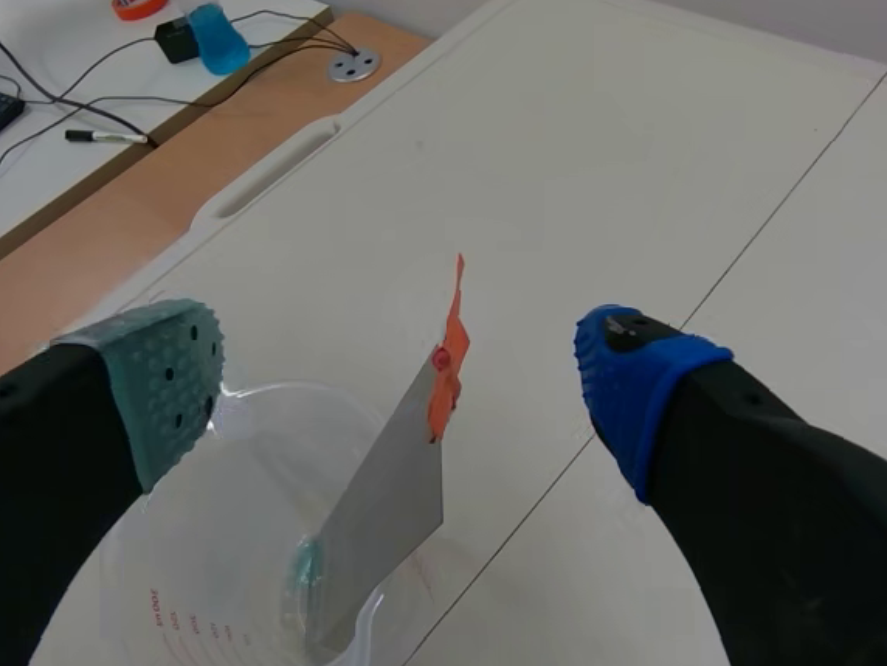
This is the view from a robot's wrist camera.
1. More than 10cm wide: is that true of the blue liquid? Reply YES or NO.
NO
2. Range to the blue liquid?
Around 85.4cm.
